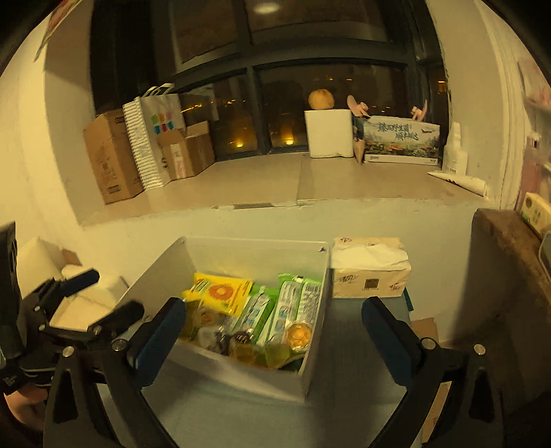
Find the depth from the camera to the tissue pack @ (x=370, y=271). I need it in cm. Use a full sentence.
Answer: The photo places the tissue pack @ (x=370, y=271) at a depth of 30.8 cm.
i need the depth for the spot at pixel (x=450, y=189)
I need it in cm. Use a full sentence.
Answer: The distance between the camera and the spot at pixel (x=450, y=189) comes out to 39.9 cm.
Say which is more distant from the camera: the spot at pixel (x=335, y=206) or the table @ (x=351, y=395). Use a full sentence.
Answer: Between the spot at pixel (x=335, y=206) and the table @ (x=351, y=395), the greater distance from the camera belongs to the spot at pixel (x=335, y=206).
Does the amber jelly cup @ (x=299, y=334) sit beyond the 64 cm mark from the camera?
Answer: No.
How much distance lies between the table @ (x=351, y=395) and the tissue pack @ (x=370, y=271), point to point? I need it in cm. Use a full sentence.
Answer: The tissue pack @ (x=370, y=271) lies at a distance from the table @ (x=351, y=395) of about 19.2 cm.
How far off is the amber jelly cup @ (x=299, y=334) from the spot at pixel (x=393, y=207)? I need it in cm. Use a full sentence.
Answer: The distance from the spot at pixel (x=393, y=207) to the amber jelly cup @ (x=299, y=334) is 32.2 cm.
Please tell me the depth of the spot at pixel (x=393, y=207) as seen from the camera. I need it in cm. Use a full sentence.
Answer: Looking through the camera, the spot at pixel (x=393, y=207) is about 39.5 cm away.
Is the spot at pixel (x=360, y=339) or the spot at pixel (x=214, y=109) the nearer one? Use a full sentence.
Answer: From the camera's viewpoint, the closer of the spot at pixel (x=360, y=339) and the spot at pixel (x=214, y=109) is the spot at pixel (x=360, y=339).
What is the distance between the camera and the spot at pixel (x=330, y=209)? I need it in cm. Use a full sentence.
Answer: The photo places the spot at pixel (x=330, y=209) at a depth of 42.7 cm.
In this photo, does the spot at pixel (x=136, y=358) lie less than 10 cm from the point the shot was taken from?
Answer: Yes.
